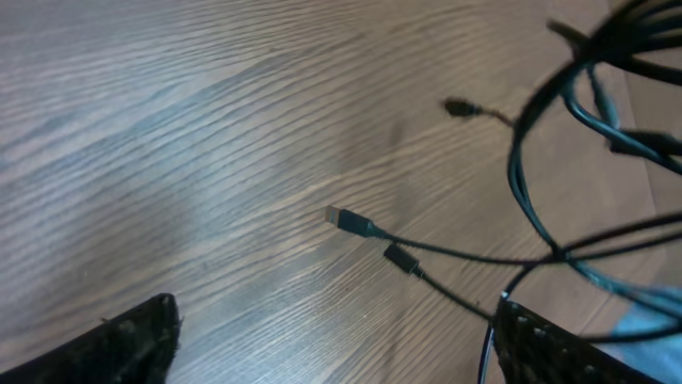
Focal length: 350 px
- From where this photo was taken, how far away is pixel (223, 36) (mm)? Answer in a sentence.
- The depth is 287 millimeters.
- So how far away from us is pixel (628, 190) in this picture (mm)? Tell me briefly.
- Roughly 601 millimeters from the viewpoint.
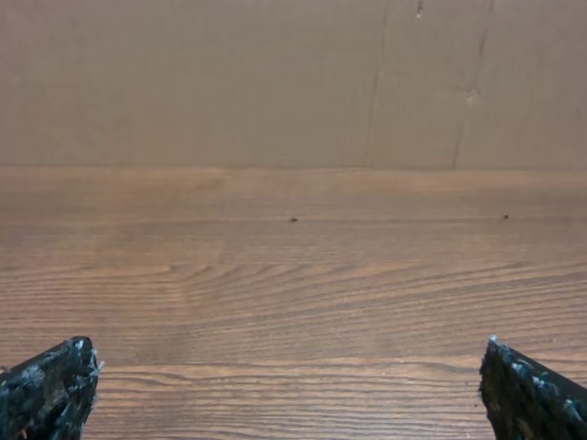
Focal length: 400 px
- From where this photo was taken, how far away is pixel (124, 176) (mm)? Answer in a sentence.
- The depth is 569 millimeters.
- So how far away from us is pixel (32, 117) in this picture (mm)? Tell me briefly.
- Roughly 573 millimeters from the viewpoint.
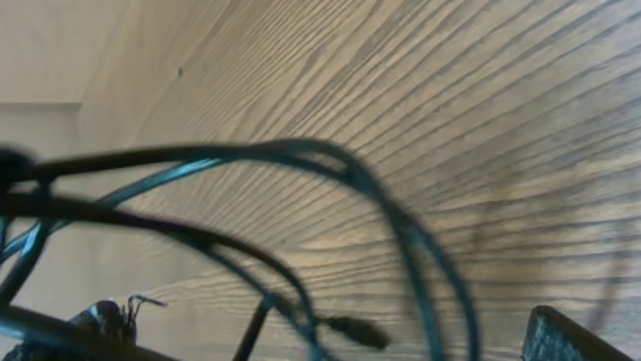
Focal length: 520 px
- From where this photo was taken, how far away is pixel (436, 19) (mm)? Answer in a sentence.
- The depth is 248 millimeters.
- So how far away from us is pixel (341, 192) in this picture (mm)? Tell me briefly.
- Roughly 331 millimeters from the viewpoint.
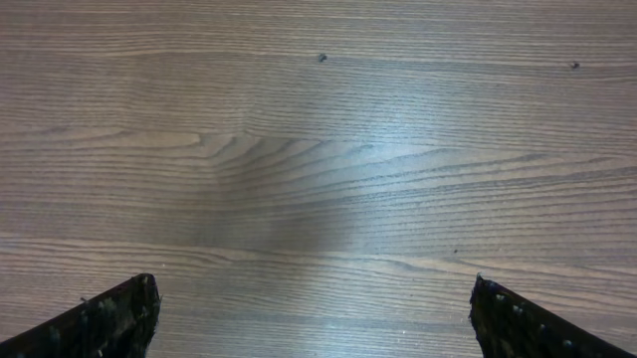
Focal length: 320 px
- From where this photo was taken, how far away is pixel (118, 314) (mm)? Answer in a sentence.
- The depth is 77 millimeters.
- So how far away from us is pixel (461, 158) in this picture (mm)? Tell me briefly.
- Roughly 349 millimeters from the viewpoint.
